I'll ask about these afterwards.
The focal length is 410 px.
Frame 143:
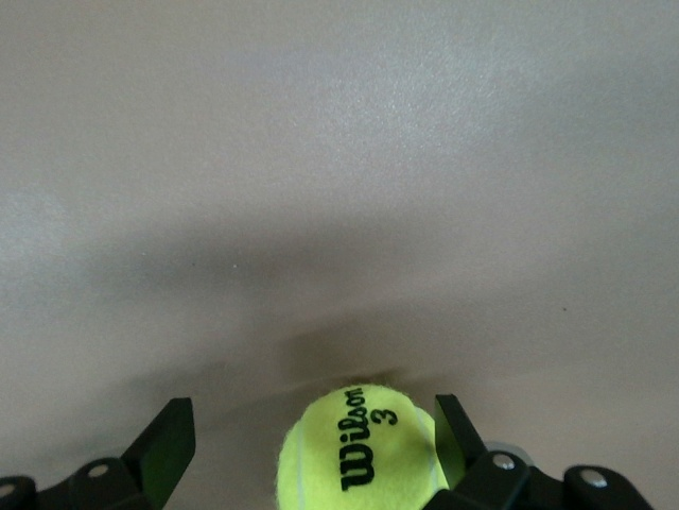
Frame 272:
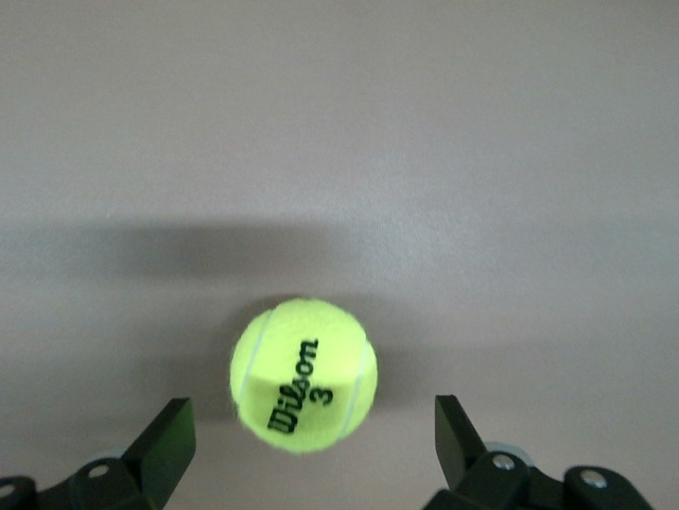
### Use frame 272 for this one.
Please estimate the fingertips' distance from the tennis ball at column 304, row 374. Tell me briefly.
About 0.5 in straight-line.

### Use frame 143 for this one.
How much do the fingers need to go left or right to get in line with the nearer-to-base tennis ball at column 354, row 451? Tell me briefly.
It comes to 0.6 in right.

